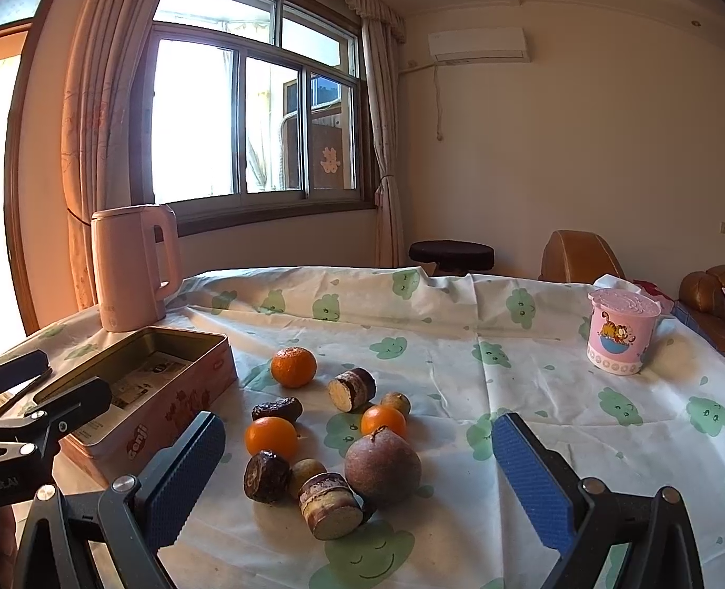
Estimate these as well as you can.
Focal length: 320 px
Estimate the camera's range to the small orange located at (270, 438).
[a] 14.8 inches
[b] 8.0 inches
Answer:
b
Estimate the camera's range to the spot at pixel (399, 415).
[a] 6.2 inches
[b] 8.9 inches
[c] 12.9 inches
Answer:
b
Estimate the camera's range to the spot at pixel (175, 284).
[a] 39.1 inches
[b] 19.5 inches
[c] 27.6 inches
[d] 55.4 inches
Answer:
b
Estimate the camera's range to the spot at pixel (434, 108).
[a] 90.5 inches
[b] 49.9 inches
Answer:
a
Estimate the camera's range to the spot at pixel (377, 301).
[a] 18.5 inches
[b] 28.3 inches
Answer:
a
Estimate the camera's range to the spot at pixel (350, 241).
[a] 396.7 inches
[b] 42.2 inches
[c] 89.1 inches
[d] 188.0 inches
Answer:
c
